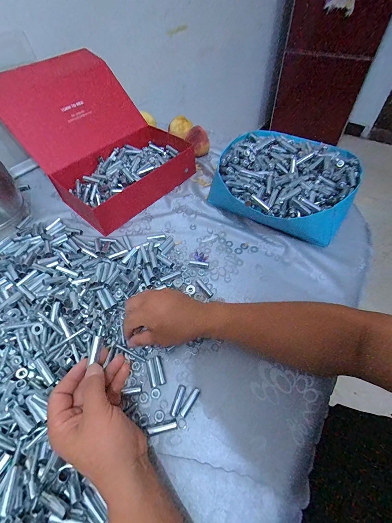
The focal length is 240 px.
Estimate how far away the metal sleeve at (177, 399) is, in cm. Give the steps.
Edge pixels: (183, 385), (172, 418)
True size ≈ 4.9 cm
Size in pixels = √((183 − 172)² + (418 − 385)²) = 35 px
Distance = focal length × true size / size in pixels = 240 × 4.9 / 35 = 33.6 cm
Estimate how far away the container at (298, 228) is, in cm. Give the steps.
Edge pixels: (221, 156), (350, 207)
True size ≈ 30.6 cm
Size in pixels = √((350 − 221)² + (207 − 156)²) = 139 px
Distance = focal length × true size / size in pixels = 240 × 30.6 / 139 = 52.8 cm
